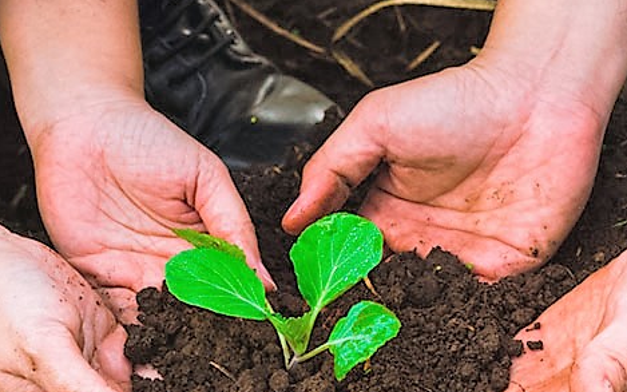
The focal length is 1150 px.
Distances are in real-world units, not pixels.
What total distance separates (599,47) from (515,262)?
388 mm

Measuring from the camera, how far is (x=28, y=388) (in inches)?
56.8

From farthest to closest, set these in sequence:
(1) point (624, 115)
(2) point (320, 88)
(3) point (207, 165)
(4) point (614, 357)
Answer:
1. (2) point (320, 88)
2. (1) point (624, 115)
3. (3) point (207, 165)
4. (4) point (614, 357)

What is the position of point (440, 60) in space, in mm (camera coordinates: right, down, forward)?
(292, -310, 2650)

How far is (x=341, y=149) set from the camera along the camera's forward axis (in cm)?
173

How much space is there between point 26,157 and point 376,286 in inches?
40.3

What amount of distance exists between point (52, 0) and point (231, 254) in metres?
0.63

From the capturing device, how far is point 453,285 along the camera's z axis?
5.43 feet

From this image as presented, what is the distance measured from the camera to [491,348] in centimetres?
155

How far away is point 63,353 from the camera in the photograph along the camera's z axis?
1.37 metres

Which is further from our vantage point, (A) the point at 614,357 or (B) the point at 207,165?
(B) the point at 207,165

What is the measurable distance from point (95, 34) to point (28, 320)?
0.62m

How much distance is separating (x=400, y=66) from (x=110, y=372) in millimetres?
1347

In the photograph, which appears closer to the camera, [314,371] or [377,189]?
[314,371]

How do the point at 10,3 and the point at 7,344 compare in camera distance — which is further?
the point at 10,3

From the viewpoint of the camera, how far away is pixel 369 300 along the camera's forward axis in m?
1.65

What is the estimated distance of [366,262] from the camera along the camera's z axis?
152cm

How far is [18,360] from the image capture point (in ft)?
4.61

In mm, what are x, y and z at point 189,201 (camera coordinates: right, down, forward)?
(-185, 8, 1713)

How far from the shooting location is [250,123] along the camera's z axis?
2261 mm

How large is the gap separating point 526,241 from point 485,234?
0.20 ft

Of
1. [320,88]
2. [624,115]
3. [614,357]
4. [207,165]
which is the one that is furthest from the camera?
[320,88]

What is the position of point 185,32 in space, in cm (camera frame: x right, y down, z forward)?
(-27, -34, 239)
